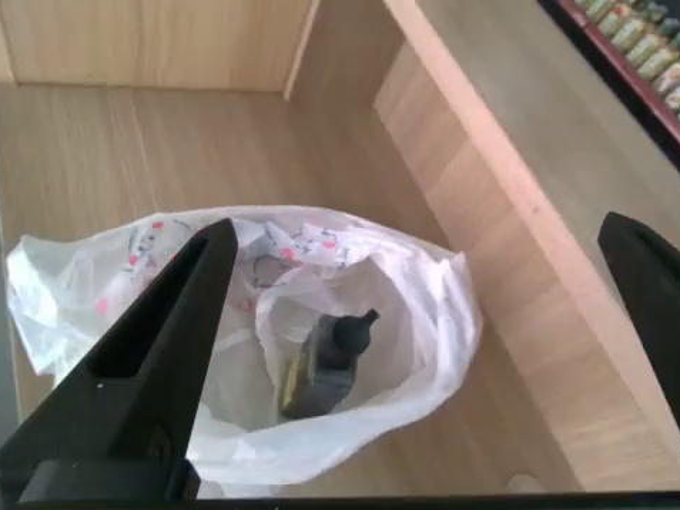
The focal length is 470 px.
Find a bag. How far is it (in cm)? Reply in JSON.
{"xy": [325, 262], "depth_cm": 43.8}
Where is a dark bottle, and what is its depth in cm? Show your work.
Location: (321, 371)
Edge pixels: (300, 351), (354, 374)
Span in pixels = sqrt((354 - 300)^2 + (374 - 351)^2) = 59 px
True span ≈ 4.8 cm
Distance from the camera = focal length * true span / span in pixels = 470 * 4.8 / 59 = 38.2 cm
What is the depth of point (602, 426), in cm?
44.7
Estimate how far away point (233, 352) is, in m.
0.420
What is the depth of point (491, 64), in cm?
37.2
